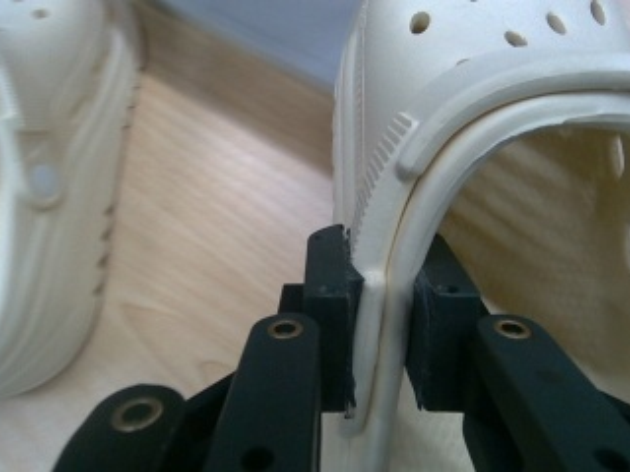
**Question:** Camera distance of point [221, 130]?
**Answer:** about 264 mm

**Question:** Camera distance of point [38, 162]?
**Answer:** about 202 mm

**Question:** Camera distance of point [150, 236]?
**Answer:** about 247 mm

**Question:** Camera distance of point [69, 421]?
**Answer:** about 219 mm

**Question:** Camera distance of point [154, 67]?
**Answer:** about 291 mm

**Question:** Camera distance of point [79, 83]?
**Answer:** about 239 mm

